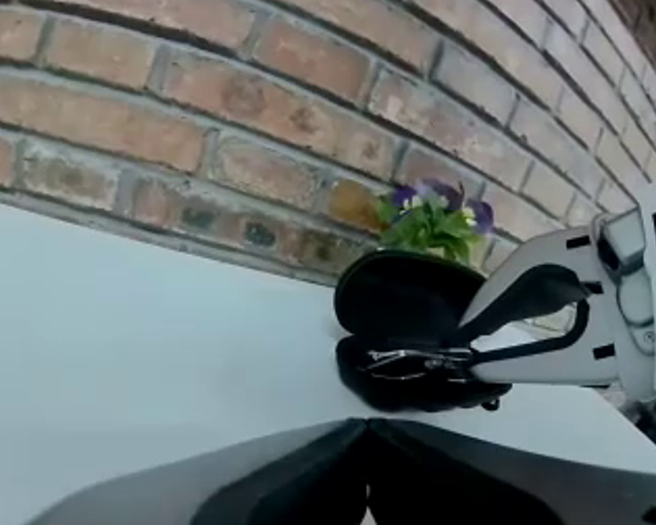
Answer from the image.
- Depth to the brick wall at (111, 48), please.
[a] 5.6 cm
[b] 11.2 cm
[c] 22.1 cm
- [c] 22.1 cm
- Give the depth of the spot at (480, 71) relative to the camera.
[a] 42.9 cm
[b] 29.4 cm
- [b] 29.4 cm
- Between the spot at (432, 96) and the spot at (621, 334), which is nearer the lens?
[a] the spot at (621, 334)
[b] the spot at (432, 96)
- [a] the spot at (621, 334)
